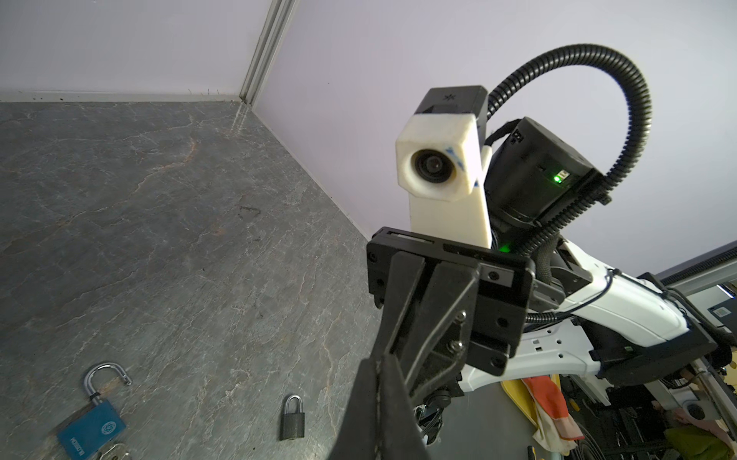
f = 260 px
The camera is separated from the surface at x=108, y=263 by 34.3 centimetres.
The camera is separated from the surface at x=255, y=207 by 54.4 centimetres.
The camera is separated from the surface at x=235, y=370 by 36.4 centimetres.
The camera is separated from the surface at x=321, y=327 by 48.4 centimetres.
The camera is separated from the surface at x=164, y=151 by 48.6 centimetres.
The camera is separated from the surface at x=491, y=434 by 59.2 centimetres.
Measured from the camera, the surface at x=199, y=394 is 32.6 centimetres away.
